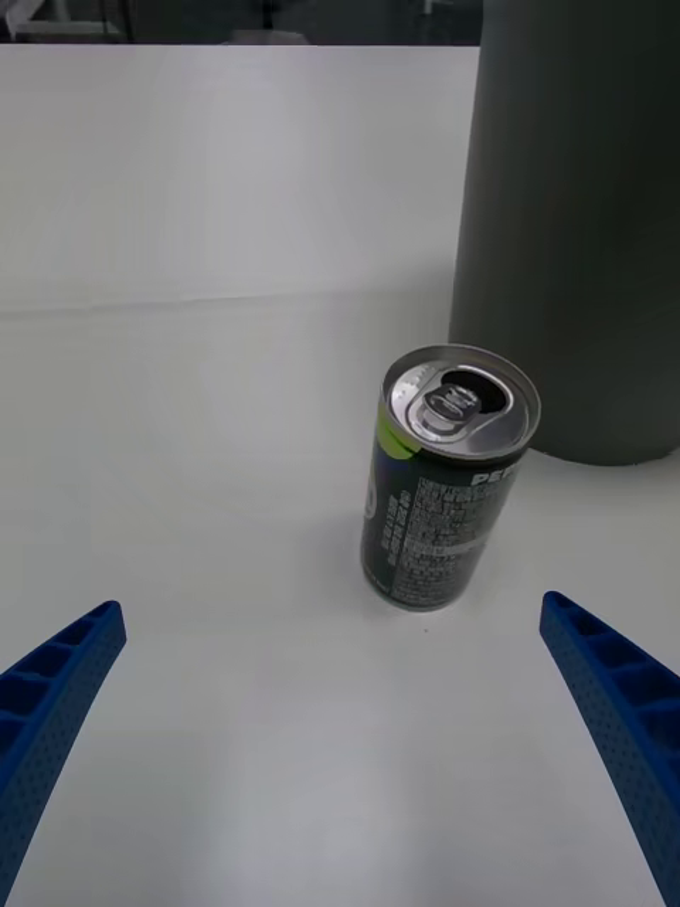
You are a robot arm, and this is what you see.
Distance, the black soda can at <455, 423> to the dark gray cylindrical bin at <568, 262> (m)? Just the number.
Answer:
0.103
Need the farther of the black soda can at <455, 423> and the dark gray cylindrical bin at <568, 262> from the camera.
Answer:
dark gray cylindrical bin
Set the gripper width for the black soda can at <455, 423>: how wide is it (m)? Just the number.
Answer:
0.048
